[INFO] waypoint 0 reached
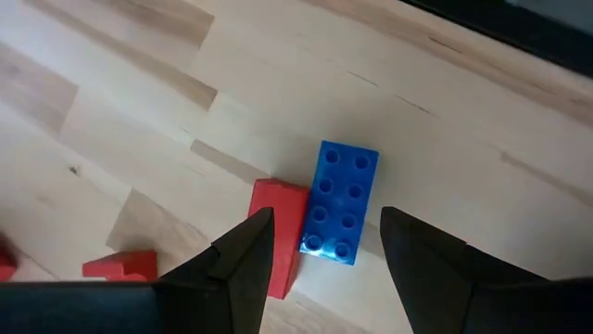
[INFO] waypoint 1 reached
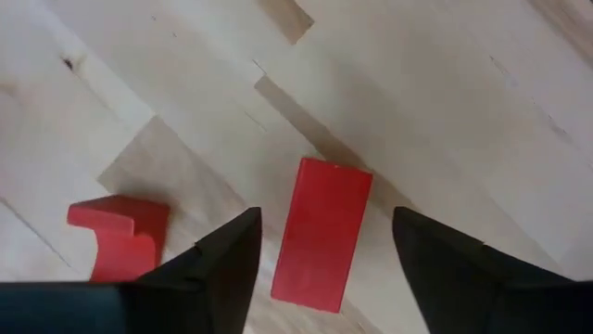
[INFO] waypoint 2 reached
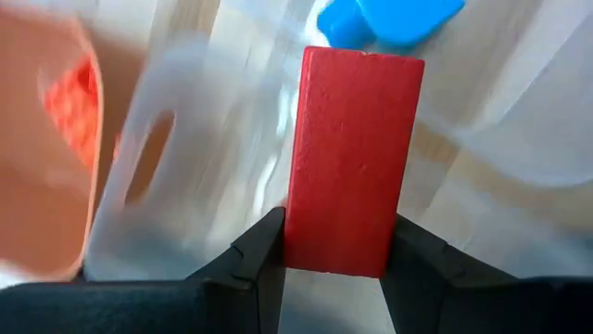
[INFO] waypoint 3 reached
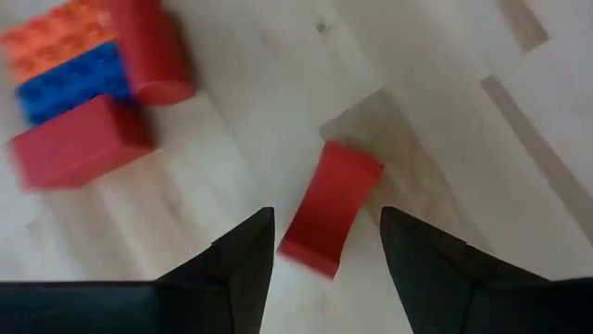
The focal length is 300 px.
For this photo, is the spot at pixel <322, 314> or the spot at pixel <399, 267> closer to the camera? The spot at pixel <399, 267>.
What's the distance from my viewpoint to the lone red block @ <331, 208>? 14.7 cm.
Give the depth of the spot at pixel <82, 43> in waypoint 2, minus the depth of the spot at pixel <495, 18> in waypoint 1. 6.9 cm.
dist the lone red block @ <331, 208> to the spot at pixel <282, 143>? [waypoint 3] 5.1 cm.
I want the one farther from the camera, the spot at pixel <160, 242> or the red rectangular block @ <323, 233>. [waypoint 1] The spot at pixel <160, 242>.
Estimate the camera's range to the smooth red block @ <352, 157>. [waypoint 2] 8.0 cm.
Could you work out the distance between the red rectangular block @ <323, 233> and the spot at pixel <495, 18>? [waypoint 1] 13.6 cm.
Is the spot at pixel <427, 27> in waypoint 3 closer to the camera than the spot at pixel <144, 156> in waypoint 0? Yes.
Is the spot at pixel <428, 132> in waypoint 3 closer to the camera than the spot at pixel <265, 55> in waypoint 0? Yes.
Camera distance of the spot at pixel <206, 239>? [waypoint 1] 7.9 cm.
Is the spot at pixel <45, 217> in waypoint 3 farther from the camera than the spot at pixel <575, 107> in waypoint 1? Yes.
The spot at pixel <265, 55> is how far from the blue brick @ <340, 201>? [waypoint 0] 10.8 cm.
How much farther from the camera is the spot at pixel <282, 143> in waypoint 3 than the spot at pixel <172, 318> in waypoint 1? 12.7 cm.
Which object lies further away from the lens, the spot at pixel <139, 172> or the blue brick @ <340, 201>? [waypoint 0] The spot at pixel <139, 172>.
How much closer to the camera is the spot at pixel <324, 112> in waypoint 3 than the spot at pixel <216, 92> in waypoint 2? 3.3 cm.
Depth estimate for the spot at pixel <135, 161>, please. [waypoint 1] 15.3 cm.
